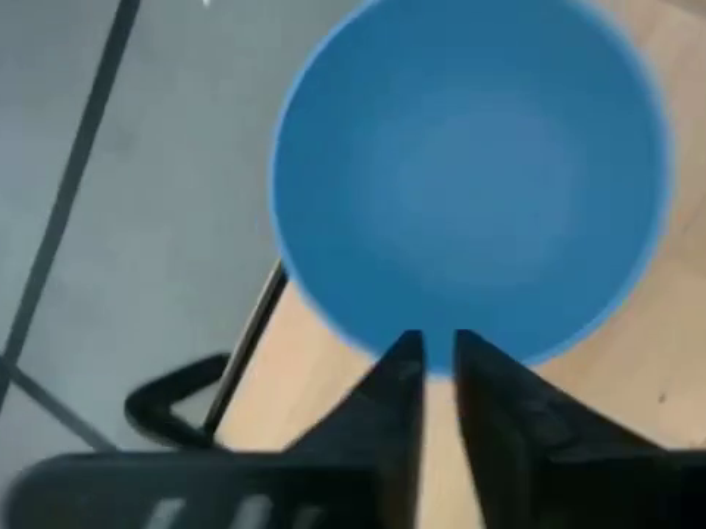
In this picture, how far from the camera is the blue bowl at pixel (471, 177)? 0.234 m
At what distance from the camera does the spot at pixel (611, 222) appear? 0.193 m
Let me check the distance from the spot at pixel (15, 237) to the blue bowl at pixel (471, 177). 1.904 m
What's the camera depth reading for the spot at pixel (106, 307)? 1.621 m
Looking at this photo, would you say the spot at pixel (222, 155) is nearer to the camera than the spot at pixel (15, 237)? yep
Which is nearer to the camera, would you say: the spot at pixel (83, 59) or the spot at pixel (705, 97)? the spot at pixel (705, 97)
